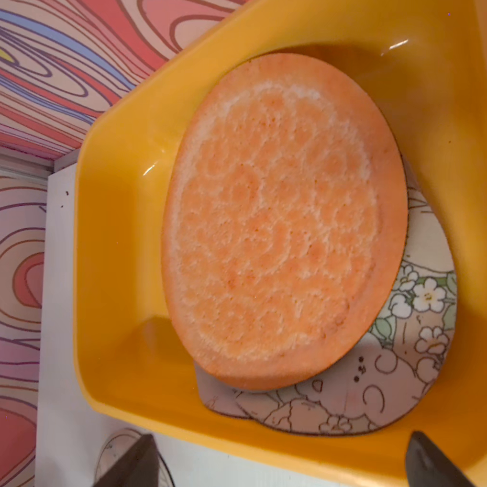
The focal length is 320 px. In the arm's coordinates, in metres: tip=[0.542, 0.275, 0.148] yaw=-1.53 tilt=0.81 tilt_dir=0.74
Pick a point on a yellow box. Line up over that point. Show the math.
Yellow box: at (413, 38)
Where the gripper would land: (392, 388)
Gap right in the picture ≈ 0.016 m
Gap up in the picture ≈ 0.201 m
Picture right, in the arm's axes = (cos(yaw), sin(yaw)) = (cos(-1.53), sin(-1.53)) = (0.041, -0.999)
Picture up, in the arm's axes = (-sin(yaw), cos(yaw)) = (0.999, 0.041)
Move = gap right × picture right + gap up × picture up = 0.016 × (0.041, -0.999) + 0.201 × (0.999, 0.041) = (0.201, -0.008) m
Goal = tip + move = (0.542, 0.275) + (0.201, -0.008) = (0.743, 0.267) m
Distance to move = √(0.201² + (-0.008)²) = 0.201 m
Lined up before the move (within 0.02 m)? 0.201 ≥ 0.02, so no
